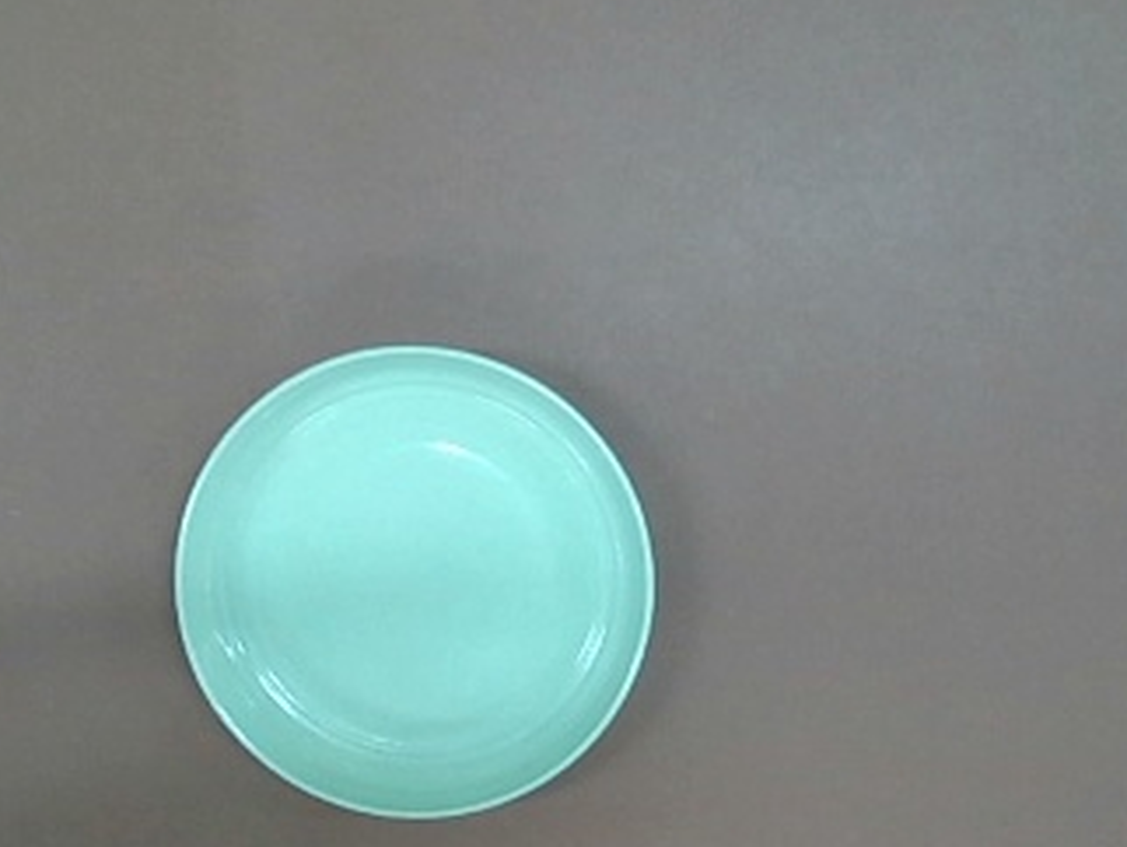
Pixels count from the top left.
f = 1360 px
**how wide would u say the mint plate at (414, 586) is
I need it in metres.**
Around 0.199 metres, I'd say.

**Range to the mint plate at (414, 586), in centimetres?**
58.3 centimetres or so.

